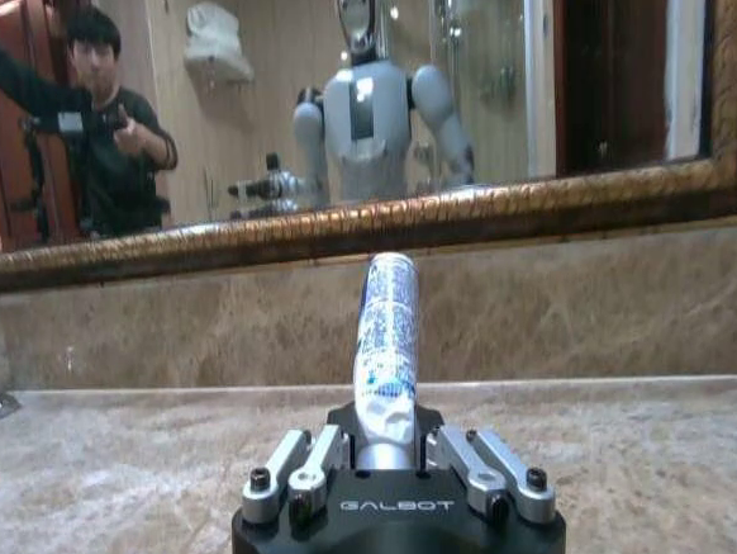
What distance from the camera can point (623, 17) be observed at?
1238 mm

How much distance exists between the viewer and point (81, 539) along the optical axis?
0.336 metres

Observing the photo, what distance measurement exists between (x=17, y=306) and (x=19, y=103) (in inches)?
51.57

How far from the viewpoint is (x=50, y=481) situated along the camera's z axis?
16.59 inches

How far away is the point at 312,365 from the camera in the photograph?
1.829ft

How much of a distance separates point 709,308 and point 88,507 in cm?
65.6

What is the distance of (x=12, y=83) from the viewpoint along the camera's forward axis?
1.566m

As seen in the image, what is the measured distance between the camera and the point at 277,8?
297.8 centimetres

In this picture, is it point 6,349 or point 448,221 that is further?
point 6,349

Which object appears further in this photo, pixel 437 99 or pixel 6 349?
pixel 437 99

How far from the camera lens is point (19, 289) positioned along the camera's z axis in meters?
0.655

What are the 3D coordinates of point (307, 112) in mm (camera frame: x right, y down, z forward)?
(-210, -418, 1395)

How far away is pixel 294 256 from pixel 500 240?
0.262 meters

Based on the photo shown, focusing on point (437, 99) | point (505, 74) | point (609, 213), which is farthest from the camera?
point (505, 74)

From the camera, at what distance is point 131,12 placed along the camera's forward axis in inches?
83.19

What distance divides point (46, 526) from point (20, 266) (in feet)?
1.385

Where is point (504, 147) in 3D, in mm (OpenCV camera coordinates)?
(887, -633, 2707)

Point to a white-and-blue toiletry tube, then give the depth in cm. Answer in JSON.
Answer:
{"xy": [384, 339], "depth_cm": 22.1}
